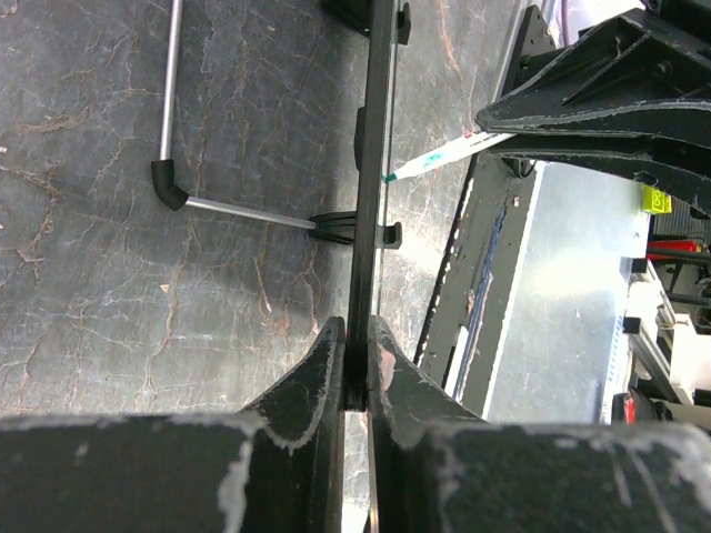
depth to the surface at (152, 180): 24.1 centimeters
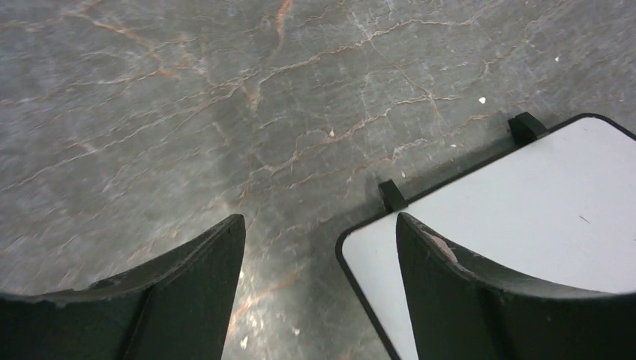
depth to the surface at (412, 38): 30.3 centimeters
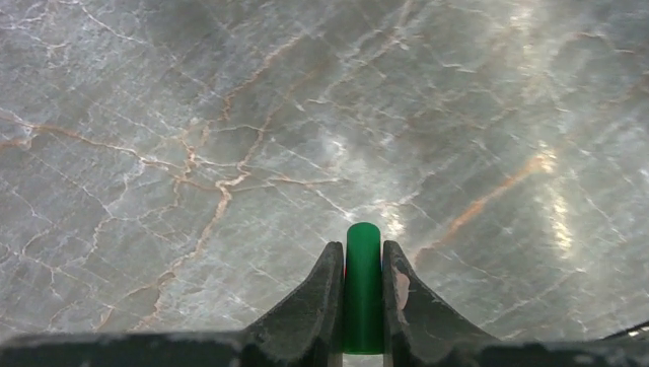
depth to the surface at (305, 52): 15.0 centimeters
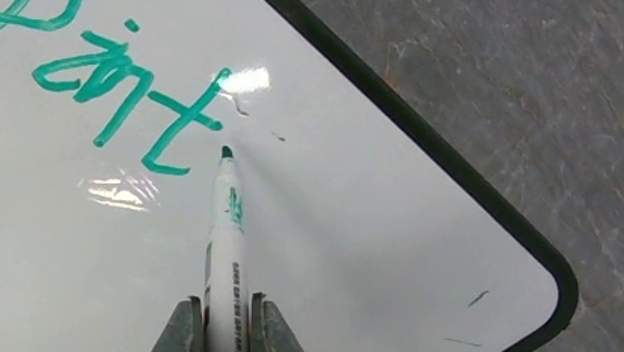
depth to the surface at (38, 160): 19.7 centimeters
